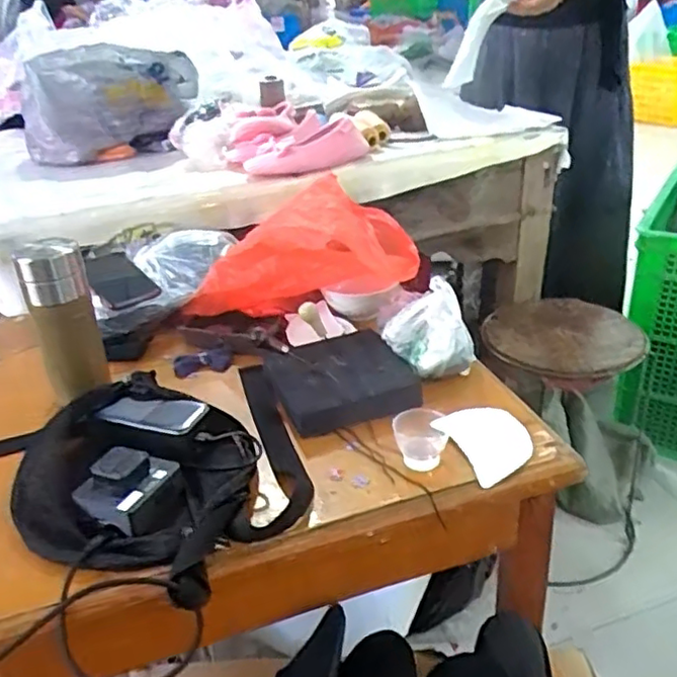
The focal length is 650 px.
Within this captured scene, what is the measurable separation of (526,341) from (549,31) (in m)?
0.758

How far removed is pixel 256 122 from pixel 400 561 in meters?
0.799

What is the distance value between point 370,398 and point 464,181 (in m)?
0.650

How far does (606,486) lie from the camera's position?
1281 mm

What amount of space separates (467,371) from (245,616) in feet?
1.230

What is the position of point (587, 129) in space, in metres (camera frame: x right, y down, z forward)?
(0.576, -0.484, 1.505)

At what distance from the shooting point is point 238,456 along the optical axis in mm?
662

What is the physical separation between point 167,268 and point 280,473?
1.500 feet

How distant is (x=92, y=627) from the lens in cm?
55.1

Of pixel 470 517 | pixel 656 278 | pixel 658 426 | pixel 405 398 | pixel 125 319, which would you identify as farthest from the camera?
pixel 658 426

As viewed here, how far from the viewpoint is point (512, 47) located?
1438 mm

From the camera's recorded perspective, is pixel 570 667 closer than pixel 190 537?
No

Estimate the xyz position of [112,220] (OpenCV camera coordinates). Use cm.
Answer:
(-35.7, -18.8, 103.9)

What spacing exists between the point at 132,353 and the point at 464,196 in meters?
0.695

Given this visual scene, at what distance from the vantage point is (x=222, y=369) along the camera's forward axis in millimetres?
862

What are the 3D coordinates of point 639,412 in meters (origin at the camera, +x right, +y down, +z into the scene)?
(0.682, 0.167, 1.481)

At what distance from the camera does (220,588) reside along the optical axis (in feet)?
1.888

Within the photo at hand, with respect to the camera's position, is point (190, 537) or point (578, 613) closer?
point (190, 537)

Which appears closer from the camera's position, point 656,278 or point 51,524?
point 51,524

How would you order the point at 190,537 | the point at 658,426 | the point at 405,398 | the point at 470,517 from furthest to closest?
the point at 658,426 → the point at 405,398 → the point at 470,517 → the point at 190,537

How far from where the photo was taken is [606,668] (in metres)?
1.040

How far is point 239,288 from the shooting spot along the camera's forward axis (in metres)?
0.901

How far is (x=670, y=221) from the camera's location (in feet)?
5.167
